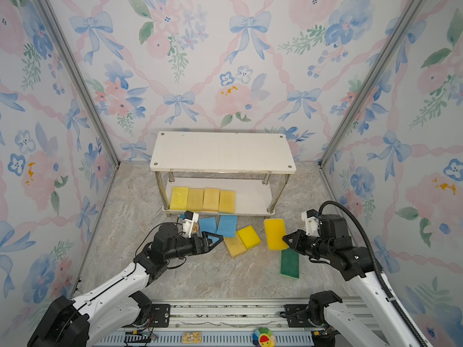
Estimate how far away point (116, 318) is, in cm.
56.0
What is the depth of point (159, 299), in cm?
79.5
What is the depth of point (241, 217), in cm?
100.7
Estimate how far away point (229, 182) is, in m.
1.06
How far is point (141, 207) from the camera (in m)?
1.05
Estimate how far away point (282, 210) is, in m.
1.04
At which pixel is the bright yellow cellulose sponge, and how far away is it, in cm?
(179, 197), 98.6 cm
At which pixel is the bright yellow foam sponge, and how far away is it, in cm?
(248, 235), 93.3 cm
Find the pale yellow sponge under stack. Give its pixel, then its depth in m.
(235, 246), 0.901 m
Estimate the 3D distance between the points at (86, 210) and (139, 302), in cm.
52.9
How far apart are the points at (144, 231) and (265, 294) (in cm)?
55.7
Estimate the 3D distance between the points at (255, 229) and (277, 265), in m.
0.18
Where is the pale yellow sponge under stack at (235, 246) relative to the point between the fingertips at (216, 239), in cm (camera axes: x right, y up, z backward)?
8.7, -6.7, -14.3
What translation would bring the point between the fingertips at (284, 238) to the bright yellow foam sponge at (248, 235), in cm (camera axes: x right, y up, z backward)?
-9.5, -2.8, -16.5
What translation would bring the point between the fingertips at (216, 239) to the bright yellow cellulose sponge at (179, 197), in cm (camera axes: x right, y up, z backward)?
-15.8, 13.4, -22.8
